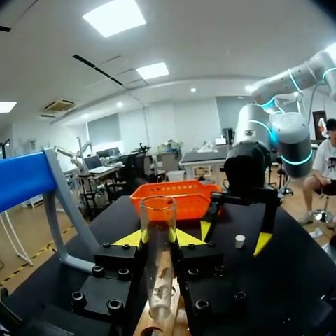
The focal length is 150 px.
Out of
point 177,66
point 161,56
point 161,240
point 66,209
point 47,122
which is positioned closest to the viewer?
point 161,240

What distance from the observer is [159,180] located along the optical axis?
209.5 centimetres

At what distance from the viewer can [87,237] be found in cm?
21.1

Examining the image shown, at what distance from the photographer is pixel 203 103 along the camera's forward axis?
15.536ft

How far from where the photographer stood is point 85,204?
242.8cm

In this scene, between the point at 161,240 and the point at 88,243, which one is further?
the point at 88,243

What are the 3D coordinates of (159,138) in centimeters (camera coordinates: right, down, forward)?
(-27.0, -102.9, 507.6)

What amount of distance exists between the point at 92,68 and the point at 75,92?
1.045 metres

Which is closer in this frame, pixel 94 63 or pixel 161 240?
pixel 161 240

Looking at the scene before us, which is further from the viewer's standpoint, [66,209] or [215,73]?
[215,73]

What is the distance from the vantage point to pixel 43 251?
1138 millimetres

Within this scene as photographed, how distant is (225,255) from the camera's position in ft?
0.871

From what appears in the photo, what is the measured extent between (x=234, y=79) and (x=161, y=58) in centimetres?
208.8

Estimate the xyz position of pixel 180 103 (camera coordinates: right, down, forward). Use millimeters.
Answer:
(470, -2216, 4811)

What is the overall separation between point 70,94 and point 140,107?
267.8cm

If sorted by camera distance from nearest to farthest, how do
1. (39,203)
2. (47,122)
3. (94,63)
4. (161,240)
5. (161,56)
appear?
(161,240)
(94,63)
(161,56)
(39,203)
(47,122)

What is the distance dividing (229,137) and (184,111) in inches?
68.47

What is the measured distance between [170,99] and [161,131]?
3.959 feet

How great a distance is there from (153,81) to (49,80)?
2.447 meters

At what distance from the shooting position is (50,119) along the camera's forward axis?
3629 mm

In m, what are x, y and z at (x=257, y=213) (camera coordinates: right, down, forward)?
(0.293, 0.143, 0.402)

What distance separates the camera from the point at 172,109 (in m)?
4.870

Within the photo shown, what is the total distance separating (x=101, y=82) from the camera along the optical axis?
8.913 feet
